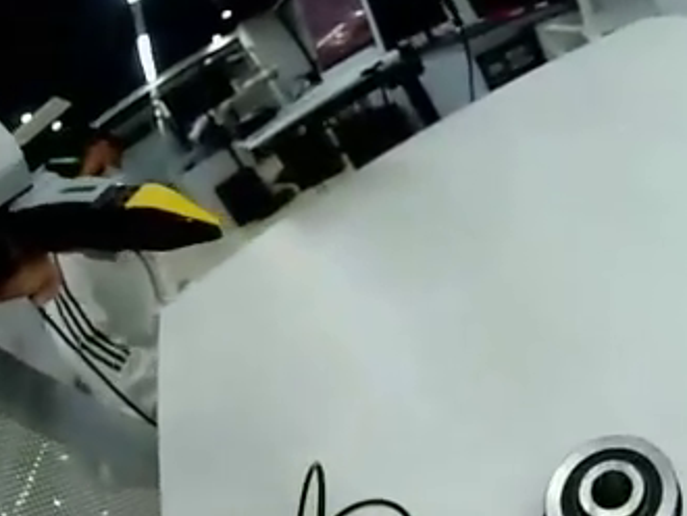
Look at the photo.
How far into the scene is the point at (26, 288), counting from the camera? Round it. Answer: 21 cm from the camera.
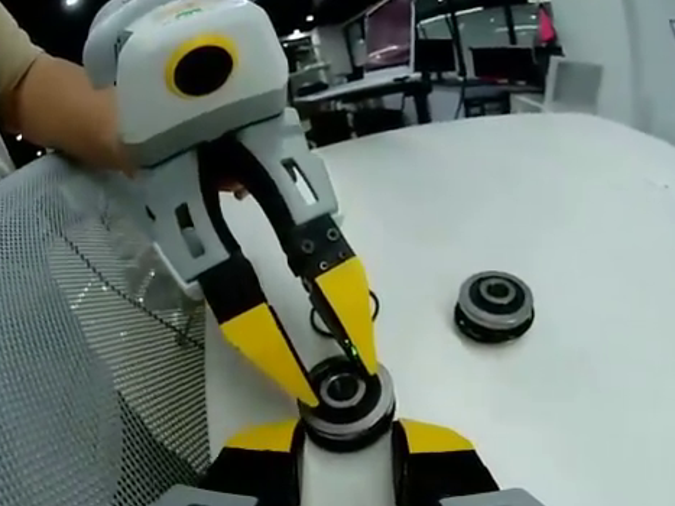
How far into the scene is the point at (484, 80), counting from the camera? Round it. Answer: 184 cm from the camera.
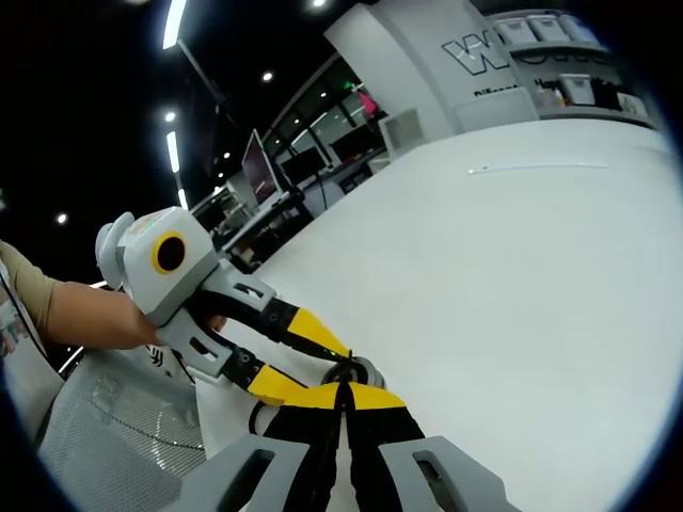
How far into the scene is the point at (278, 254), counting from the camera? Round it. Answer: 57 cm from the camera.
